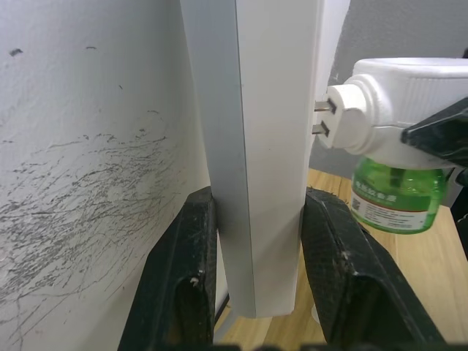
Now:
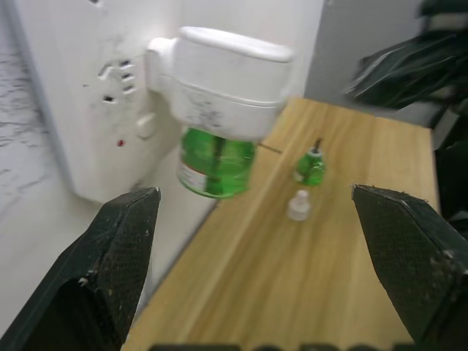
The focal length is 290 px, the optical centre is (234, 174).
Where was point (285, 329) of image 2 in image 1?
out of view
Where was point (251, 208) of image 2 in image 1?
hidden
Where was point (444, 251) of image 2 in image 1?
on the gripper
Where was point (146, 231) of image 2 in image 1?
on the gripper
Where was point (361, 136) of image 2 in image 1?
hidden
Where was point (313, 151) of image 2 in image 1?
hidden
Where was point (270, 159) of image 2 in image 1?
hidden
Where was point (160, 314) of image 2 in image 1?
out of view
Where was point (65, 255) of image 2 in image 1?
on the gripper
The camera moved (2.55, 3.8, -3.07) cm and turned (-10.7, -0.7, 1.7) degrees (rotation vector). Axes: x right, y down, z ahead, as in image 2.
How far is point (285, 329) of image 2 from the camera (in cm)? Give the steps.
Same point in image 1: out of view, so can't triangulate
Depth: about 27.2 cm
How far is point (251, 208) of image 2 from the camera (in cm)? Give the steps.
Same point in image 1: hidden, so can't triangulate
Depth: about 39.3 cm
